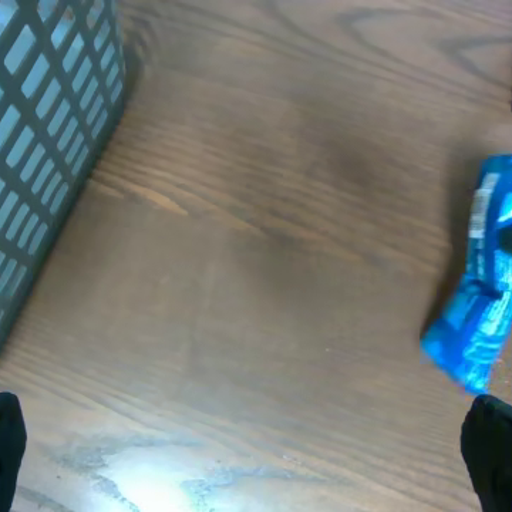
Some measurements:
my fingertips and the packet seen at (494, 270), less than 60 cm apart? Yes.
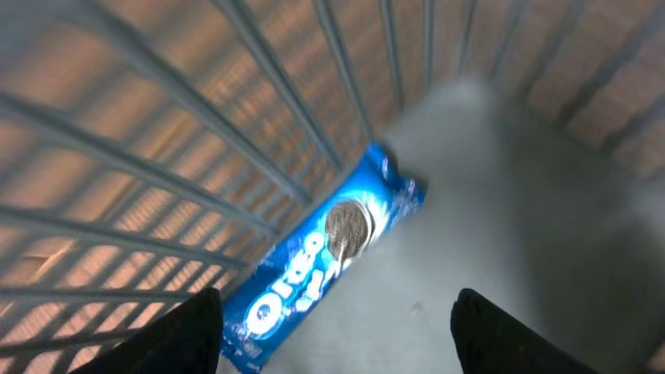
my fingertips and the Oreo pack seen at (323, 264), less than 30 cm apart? Yes.
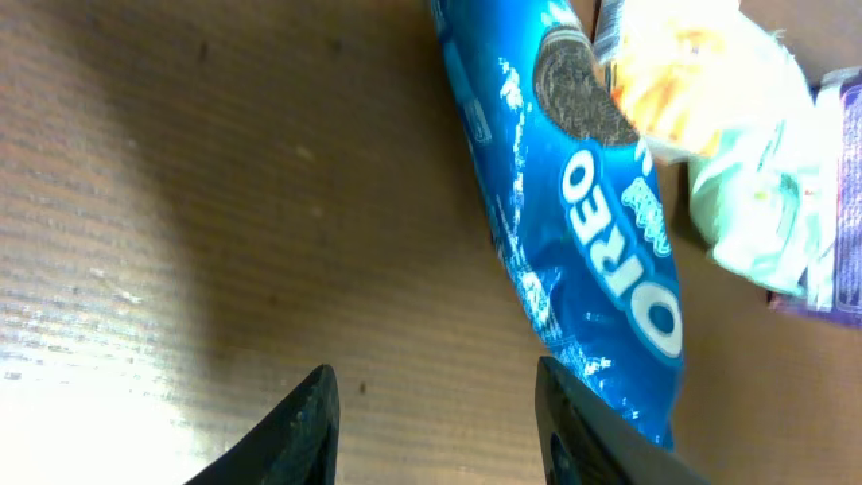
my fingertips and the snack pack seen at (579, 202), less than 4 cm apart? No.
